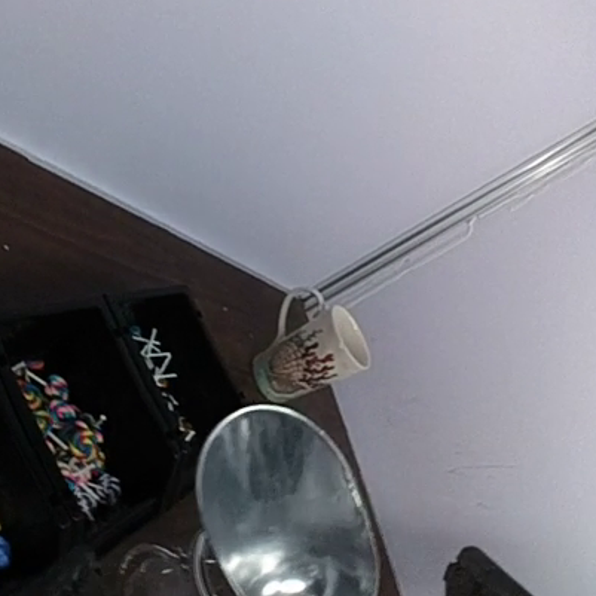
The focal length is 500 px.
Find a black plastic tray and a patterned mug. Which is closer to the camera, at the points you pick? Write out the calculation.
Black plastic tray: pixel (72, 338), depth ≈ 38.6 cm
Patterned mug: pixel (326, 350), depth ≈ 61.6 cm
Comparison: 38.6 < 61.6
Closer: black plastic tray
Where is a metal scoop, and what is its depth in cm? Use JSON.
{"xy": [286, 523], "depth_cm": 15.2}
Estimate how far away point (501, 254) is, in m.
0.816
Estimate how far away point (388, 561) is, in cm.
73.9
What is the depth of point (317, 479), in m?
0.153
